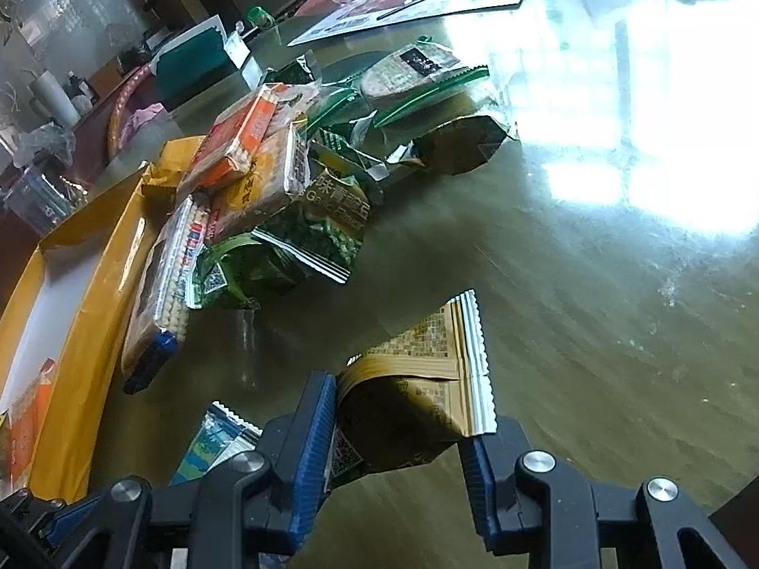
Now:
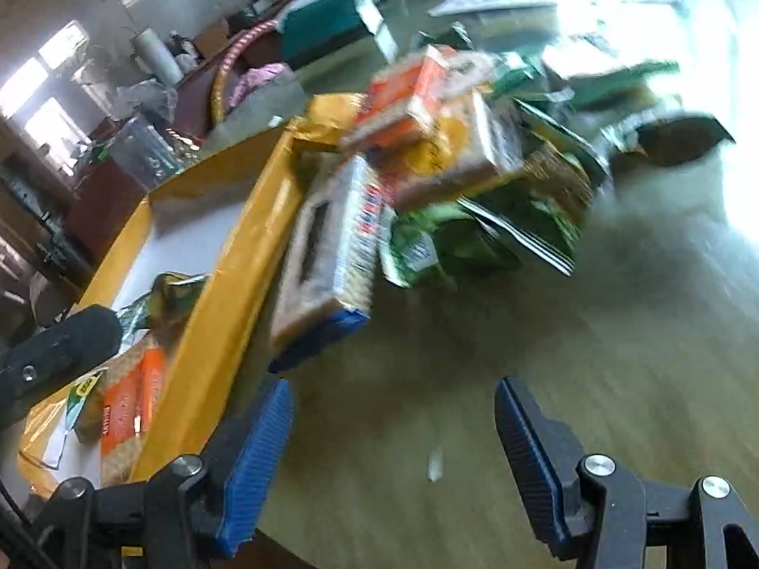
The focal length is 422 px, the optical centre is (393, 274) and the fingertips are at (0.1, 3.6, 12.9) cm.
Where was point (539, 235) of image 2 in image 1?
[318, 253]
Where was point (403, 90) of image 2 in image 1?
[231, 131]
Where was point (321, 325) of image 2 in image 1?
[150, 348]
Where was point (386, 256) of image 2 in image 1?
[189, 285]
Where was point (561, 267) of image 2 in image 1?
[338, 278]
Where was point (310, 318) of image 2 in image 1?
[142, 344]
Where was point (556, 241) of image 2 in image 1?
[334, 255]
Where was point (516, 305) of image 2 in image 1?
[323, 313]
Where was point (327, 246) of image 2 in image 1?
[156, 280]
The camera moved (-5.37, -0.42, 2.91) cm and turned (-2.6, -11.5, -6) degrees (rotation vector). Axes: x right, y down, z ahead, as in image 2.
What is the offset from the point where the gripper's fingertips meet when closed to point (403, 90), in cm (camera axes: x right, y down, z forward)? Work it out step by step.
Match in image 1: (231, 131)
Lens distortion: too large to triangulate
Depth ≈ 24.8 cm
Right of the camera ≈ 0.7 cm
Down from the camera ≈ -11.6 cm
From the fingertips = (right, down, depth) - fingertips = (0.7, -11.6, 24.8) - (0.1, 3.6, 12.9) = (0.6, -15.2, 11.9) cm
Is that point where the fingertips would close? no
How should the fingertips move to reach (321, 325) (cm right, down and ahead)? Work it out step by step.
Match in image 1: (150, 348)
Lens distortion: too large to triangulate
Depth ≈ 17.1 cm
Right of the camera = (x - centre x) × depth / focal length = (321 - 393) × 17.1 / 422 = -2.9 cm
Down from the camera = (y - centre y) × depth / focal length = (325 - 274) × 17.1 / 422 = 2.1 cm
From the fingertips = (right, down, depth) - fingertips = (-2.9, 2.1, 17.1) - (0.1, 3.6, 12.9) = (-3.0, -1.5, 4.2) cm
Is that point where the fingertips would close? no
